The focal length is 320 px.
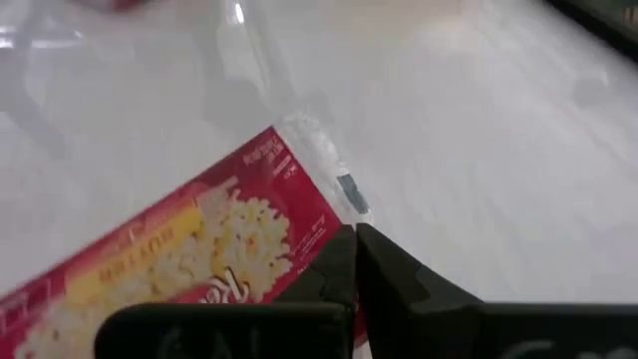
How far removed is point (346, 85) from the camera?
246 millimetres

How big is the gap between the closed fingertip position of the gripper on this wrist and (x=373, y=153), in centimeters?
10.8

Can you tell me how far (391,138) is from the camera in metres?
0.216

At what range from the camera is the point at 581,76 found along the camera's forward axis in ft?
0.861

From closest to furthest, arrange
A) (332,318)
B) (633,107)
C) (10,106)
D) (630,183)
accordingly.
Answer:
1. (332,318)
2. (630,183)
3. (10,106)
4. (633,107)

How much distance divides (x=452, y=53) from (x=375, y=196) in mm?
169

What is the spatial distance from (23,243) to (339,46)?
0.825 feet

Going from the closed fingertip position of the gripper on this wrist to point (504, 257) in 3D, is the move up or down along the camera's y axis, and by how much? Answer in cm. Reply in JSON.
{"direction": "down", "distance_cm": 2.2}

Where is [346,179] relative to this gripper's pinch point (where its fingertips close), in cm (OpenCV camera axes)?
(0.5, -2.0, 8.5)

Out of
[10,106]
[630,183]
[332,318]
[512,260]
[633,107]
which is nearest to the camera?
[332,318]

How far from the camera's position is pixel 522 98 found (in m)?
0.245

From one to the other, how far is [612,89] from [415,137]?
0.179 metres

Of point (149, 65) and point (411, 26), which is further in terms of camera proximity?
point (411, 26)

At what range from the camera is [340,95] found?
0.239 metres

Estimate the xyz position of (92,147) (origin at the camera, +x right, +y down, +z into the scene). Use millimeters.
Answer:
(-145, -22, 202)

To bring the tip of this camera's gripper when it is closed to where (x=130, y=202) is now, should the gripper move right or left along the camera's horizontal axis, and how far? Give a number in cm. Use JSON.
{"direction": "left", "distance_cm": 11.8}

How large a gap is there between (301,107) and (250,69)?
0.059 metres

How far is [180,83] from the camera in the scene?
0.788 feet

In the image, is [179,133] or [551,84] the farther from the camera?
[551,84]

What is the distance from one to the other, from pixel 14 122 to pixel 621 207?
0.388 meters

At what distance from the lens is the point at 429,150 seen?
0.211 metres

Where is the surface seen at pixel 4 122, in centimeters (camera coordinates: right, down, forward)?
(-21.0, -3.9, 21.2)

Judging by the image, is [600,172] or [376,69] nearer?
[600,172]

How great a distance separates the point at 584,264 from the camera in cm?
16.8

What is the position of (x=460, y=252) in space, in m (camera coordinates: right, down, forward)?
(0.074, 0.038, 0.170)

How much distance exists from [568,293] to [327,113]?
0.566 feet

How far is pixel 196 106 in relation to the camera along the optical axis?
22.7 cm
